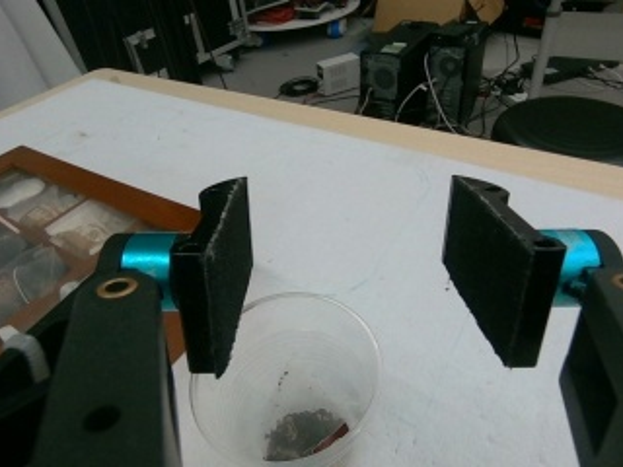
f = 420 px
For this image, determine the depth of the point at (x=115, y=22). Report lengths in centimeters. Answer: 168.3 centimeters
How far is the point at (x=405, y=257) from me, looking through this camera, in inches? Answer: 12.4 inches
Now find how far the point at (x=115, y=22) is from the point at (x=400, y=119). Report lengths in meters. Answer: 1.205 meters
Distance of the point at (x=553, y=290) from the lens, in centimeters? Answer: 7.4 centimeters
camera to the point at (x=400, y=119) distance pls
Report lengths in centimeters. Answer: 172.8 centimeters
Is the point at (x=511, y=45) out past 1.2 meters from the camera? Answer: yes
